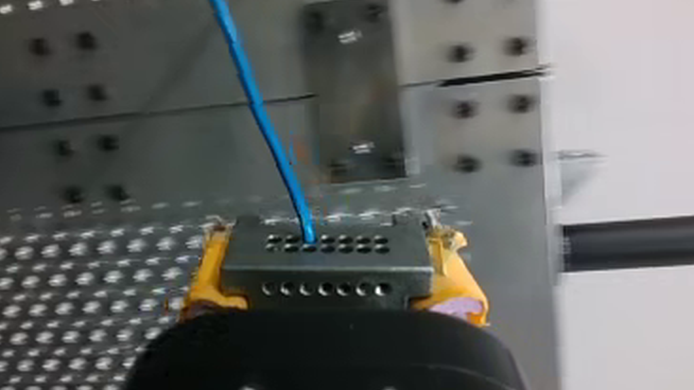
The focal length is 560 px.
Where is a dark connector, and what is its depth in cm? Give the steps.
Position in the image: (324, 275)
Endpoints: (221, 264), (429, 259)
Apparent span = sqrt((429 - 221)**2 + (264 - 259)**2) = 208 px
Actual span ~ 4.4 cm
Distance = focal length * actual span / apparent span = 560 * 4.4 / 208 = 11.8 cm
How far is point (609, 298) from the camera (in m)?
0.373
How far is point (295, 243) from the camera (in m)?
0.126
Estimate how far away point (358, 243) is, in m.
0.125
